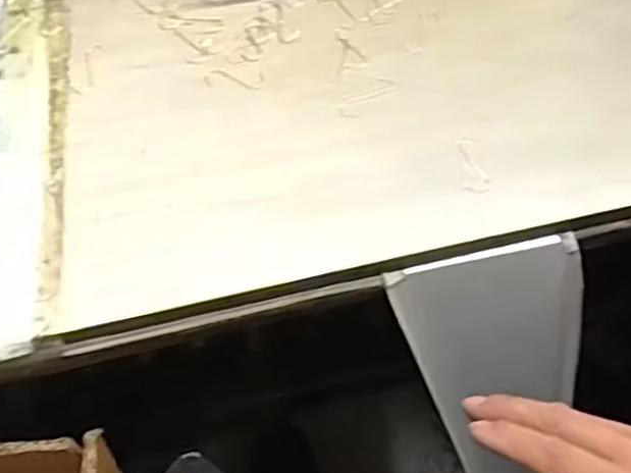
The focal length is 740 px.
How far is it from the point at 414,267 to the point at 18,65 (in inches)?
12.51

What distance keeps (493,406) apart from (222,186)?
22.1 cm

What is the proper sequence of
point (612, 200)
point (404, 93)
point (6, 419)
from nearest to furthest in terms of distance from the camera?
1. point (612, 200)
2. point (404, 93)
3. point (6, 419)

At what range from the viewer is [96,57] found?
546 millimetres

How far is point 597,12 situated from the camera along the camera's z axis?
517mm

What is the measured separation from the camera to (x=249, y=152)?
0.493 m

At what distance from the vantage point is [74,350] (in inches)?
17.82

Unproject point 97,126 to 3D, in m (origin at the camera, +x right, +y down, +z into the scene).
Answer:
(-0.143, -0.074, 0.514)

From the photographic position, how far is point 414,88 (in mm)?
499

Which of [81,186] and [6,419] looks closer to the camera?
[81,186]

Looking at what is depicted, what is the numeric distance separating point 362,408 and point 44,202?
75.2 cm

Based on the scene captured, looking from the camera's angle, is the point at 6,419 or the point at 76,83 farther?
the point at 6,419

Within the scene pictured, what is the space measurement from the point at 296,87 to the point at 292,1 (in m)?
0.082

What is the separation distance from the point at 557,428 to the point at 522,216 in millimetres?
152

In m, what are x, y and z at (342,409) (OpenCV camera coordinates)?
(0.043, 0.258, 1.148)

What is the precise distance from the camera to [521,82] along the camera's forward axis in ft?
1.663

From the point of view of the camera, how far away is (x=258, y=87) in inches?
20.29

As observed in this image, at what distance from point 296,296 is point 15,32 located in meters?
0.298

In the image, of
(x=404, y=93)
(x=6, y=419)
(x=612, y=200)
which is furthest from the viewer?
(x=6, y=419)

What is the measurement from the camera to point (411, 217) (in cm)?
45.8

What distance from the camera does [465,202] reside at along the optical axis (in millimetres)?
458

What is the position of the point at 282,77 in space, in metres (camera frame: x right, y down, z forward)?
(-0.022, -0.110, 0.516)

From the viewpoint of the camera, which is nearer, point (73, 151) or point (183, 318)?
point (183, 318)
